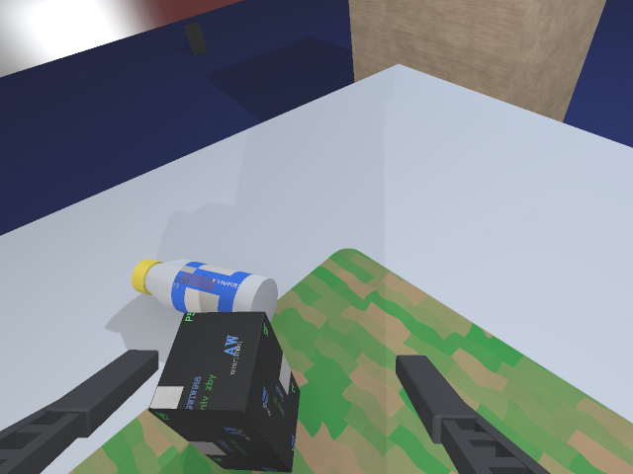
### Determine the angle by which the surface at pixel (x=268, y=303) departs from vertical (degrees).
0

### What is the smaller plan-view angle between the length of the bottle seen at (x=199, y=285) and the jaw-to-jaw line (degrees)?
20

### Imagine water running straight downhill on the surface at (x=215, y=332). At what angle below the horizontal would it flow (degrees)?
0

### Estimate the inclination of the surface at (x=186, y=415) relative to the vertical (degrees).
2

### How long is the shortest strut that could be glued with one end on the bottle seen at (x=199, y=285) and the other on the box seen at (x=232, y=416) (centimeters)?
4

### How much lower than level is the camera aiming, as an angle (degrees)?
45

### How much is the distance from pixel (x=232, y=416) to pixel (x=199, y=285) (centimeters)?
14

